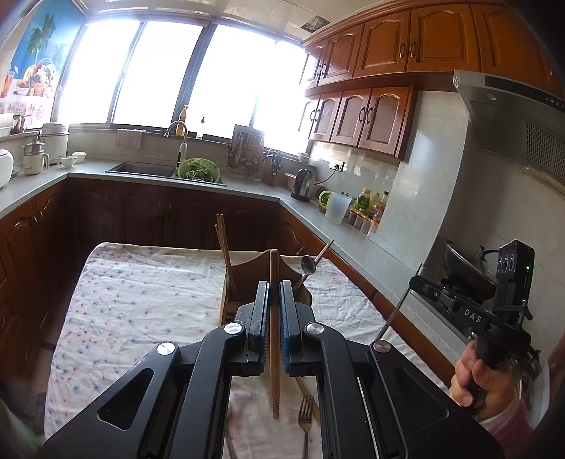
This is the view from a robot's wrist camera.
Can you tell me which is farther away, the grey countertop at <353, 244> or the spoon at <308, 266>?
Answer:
I think the grey countertop.
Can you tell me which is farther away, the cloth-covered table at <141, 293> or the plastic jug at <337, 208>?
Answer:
I think the plastic jug.
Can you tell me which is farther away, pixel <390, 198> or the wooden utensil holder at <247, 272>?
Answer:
I think pixel <390, 198>.
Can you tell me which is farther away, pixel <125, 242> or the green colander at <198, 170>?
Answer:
I think the green colander at <198, 170>.
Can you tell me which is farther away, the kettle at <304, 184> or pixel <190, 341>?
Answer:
I think the kettle at <304, 184>.
